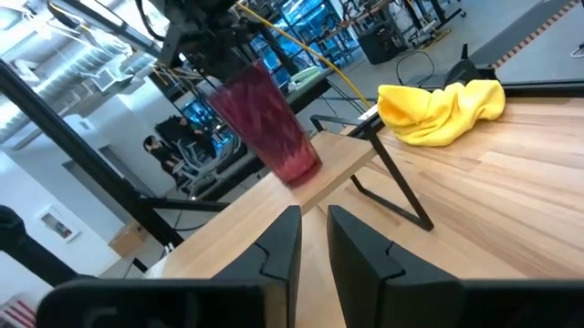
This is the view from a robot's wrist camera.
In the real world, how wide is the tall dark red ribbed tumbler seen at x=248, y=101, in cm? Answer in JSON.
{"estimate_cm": 6.8}
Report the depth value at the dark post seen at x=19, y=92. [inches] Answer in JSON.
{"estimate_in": 23.7}
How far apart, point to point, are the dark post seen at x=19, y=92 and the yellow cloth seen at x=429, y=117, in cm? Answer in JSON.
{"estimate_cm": 83.9}
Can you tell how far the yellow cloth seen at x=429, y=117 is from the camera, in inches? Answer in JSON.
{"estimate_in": 23.4}
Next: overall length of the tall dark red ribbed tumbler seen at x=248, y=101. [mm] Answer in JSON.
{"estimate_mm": 157}
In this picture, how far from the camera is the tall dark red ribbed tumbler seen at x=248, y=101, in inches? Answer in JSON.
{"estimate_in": 13.5}
